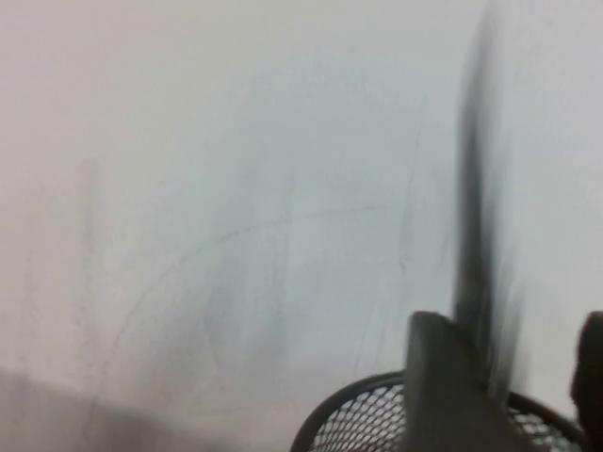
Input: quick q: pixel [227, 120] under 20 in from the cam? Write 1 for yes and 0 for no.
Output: 1
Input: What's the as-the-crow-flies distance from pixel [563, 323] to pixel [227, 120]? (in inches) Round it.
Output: 7
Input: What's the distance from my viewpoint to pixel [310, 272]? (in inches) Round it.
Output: 8
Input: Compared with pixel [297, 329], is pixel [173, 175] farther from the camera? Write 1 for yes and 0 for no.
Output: 0
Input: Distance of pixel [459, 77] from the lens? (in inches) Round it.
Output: 8
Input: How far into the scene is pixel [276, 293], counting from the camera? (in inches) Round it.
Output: 8
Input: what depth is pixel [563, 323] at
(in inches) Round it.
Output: 11
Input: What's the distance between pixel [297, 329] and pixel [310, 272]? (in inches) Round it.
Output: 1
